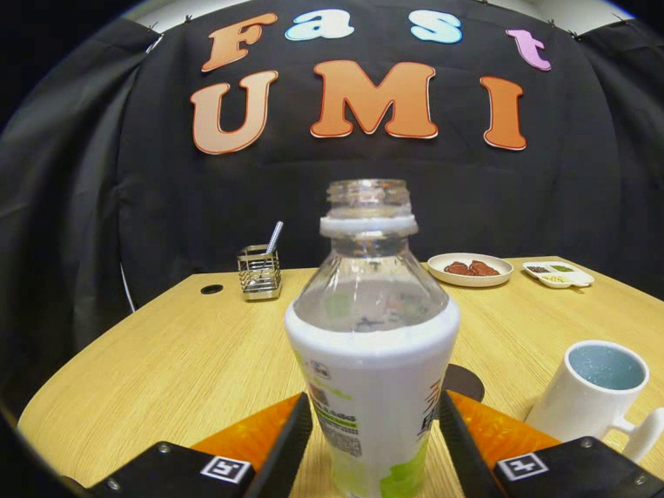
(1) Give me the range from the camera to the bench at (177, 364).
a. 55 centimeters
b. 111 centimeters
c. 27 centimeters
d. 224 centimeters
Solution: c. 27 centimeters
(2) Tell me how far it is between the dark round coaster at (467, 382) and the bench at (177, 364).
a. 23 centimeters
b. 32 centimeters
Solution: b. 32 centimeters
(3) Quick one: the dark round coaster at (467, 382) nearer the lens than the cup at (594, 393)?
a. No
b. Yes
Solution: a. No
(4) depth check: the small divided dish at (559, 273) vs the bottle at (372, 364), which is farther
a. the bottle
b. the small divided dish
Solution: b. the small divided dish
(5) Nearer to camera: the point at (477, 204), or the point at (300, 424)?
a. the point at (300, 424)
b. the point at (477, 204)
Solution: a. the point at (300, 424)
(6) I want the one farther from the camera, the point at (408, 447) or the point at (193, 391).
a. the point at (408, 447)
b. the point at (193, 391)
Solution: b. the point at (193, 391)
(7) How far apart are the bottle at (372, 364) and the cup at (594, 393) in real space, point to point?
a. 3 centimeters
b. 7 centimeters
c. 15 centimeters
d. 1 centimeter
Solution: c. 15 centimeters
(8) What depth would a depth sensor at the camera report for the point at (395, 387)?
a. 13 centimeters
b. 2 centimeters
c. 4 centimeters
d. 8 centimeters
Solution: d. 8 centimeters
